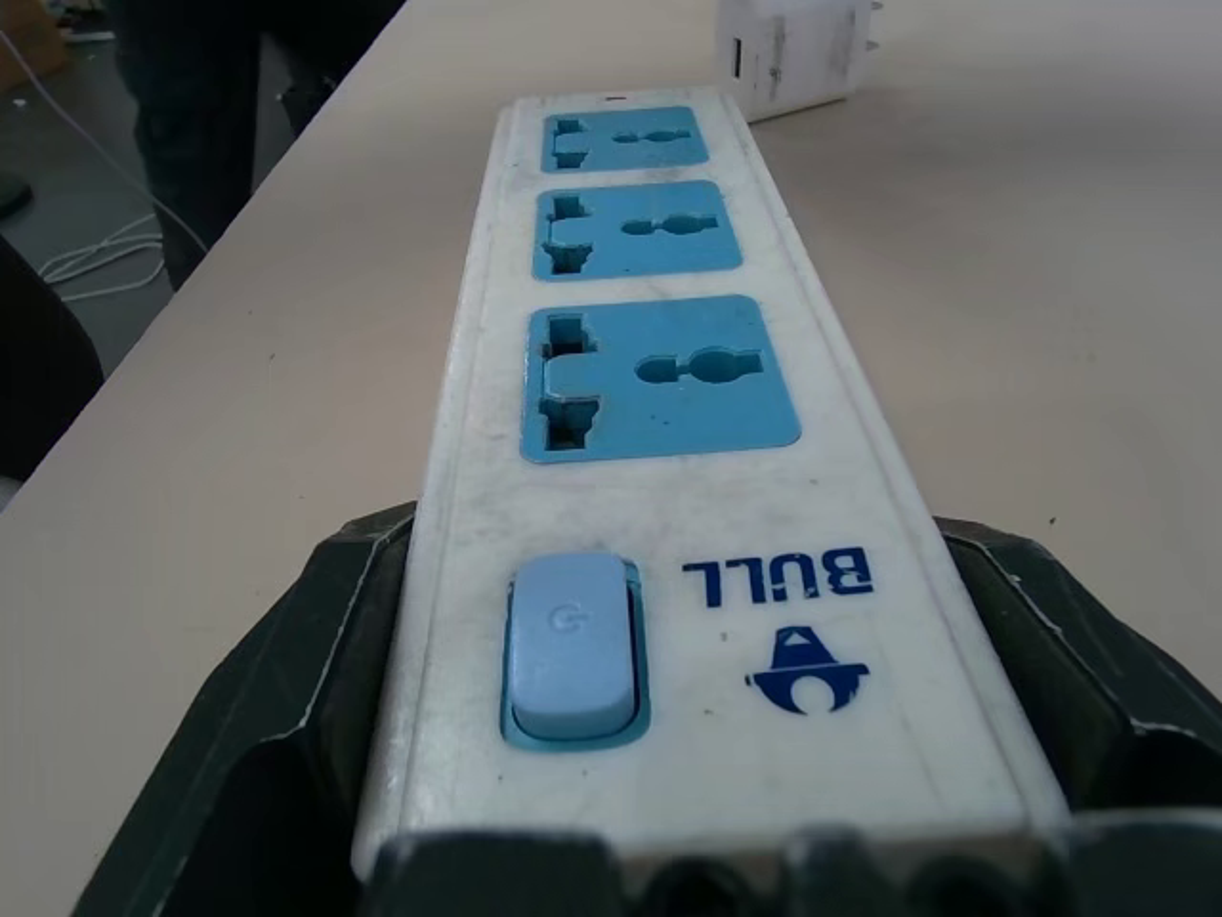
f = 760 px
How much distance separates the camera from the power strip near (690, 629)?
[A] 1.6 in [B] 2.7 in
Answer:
B
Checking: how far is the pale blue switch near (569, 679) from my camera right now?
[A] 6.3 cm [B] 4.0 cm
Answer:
A
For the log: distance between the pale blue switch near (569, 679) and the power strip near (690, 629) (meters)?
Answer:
0.012 m
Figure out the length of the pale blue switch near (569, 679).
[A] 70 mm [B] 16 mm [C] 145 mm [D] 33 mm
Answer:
B
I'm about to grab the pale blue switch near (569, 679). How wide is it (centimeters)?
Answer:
1.0 cm
